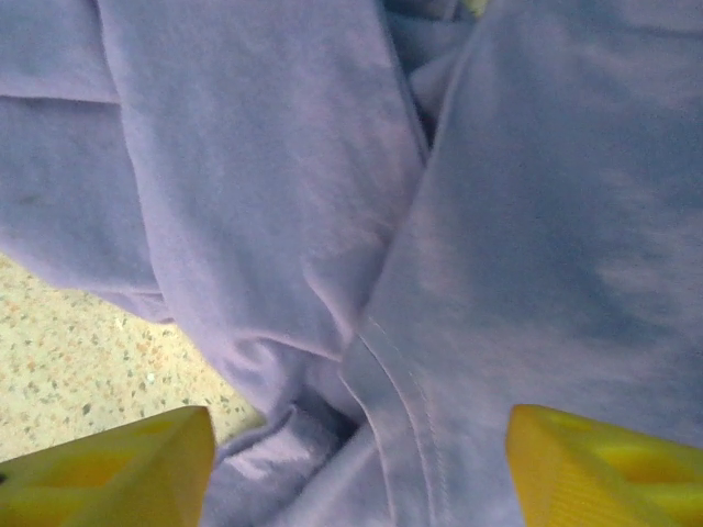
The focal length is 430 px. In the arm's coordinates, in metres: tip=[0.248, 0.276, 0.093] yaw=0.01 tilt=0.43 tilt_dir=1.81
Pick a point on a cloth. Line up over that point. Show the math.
Cloth: pixel (221, 167)
Where the gripper would land: (370, 382)
Offset right in the image ≈ -0.049 m
Offset up in the image ≈ 0.066 m
Image right, in the arm's axes = (cos(yaw), sin(yaw)) = (cos(0.01), sin(0.01)) = (1.000, 0.010)
Image up, in the arm's axes = (-sin(yaw), cos(yaw)) = (-0.010, 1.000)
Move = offset right · image right + offset up · image up = -0.049 · (1.000, 0.010) + 0.066 · (-0.010, 1.000) = (-0.050, 0.066) m
New position = tip + move = (0.248, 0.276) + (-0.050, 0.066) = (0.198, 0.342) m
Length of the move = √((-0.050)² + 0.066²) = 0.083 m
Already lined up (within 0.02 m)? 0.083 ≥ 0.02, so no
